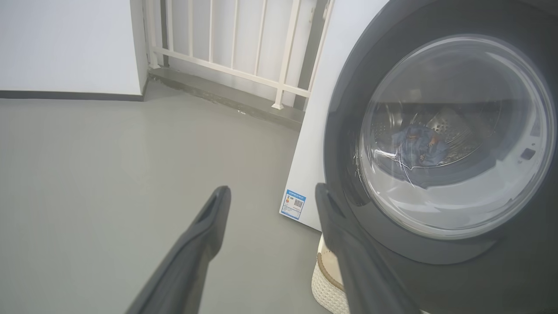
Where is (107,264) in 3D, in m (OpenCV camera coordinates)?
(-0.401, 0.263, 0.475)

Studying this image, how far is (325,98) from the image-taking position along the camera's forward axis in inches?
19.94

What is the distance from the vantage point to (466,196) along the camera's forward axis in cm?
48.7

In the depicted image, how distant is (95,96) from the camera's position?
1.22 metres

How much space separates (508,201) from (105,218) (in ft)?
3.31

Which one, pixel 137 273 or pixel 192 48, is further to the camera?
pixel 192 48

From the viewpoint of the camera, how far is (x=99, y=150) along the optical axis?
0.83 m

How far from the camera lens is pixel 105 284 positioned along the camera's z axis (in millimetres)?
438

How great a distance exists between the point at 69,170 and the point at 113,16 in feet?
2.78

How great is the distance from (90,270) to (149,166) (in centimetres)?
41.7

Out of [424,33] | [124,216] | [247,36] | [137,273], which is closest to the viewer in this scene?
[424,33]

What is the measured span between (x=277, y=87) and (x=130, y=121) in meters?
0.81

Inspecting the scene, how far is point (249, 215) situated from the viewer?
0.69 meters

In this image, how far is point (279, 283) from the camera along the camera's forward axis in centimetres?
52.1

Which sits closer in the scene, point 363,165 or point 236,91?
point 363,165

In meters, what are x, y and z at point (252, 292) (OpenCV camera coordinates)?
(-0.064, 0.329, 0.488)

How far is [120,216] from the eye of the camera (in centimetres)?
59.3

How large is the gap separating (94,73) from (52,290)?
1.20 metres

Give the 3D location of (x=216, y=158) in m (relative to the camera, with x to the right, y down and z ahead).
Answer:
(-0.276, 0.031, 0.938)

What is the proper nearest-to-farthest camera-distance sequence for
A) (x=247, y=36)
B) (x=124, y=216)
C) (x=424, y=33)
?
(x=424, y=33)
(x=124, y=216)
(x=247, y=36)

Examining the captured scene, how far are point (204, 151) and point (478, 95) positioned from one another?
935 mm

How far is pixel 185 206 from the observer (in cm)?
67.7

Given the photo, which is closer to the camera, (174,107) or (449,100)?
(449,100)
